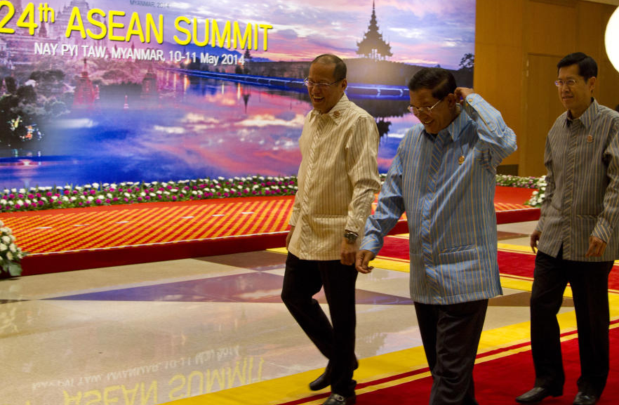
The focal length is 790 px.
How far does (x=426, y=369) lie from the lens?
3864 mm

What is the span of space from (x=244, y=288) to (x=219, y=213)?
13.0 feet

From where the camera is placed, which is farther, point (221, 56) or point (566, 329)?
point (221, 56)

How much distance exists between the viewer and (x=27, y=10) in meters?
10.3

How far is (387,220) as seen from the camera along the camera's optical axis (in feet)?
9.14

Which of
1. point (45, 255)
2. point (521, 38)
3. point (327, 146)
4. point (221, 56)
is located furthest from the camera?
point (521, 38)

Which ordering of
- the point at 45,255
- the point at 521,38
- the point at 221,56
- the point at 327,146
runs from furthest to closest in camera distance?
the point at 521,38 > the point at 221,56 > the point at 45,255 > the point at 327,146

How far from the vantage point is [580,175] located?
3.34m

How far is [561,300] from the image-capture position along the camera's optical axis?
3.42m

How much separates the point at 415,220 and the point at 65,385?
1888mm

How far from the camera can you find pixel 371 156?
322cm

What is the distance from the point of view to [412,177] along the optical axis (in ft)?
8.97

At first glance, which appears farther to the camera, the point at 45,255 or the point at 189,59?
the point at 189,59

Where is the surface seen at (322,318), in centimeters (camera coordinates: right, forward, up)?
(6, 341, -50)

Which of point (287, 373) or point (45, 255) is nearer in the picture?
point (287, 373)

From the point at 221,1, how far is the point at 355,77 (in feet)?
10.8

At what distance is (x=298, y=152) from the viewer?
1339 centimetres

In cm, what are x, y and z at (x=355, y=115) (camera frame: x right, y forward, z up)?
(19, 327, 36)

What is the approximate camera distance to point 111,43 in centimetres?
1103

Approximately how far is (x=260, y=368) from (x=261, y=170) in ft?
29.8

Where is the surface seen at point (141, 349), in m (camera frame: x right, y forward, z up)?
(-0.91, 4.24, -0.79)

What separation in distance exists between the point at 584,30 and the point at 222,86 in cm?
1051

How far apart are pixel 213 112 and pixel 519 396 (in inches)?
375
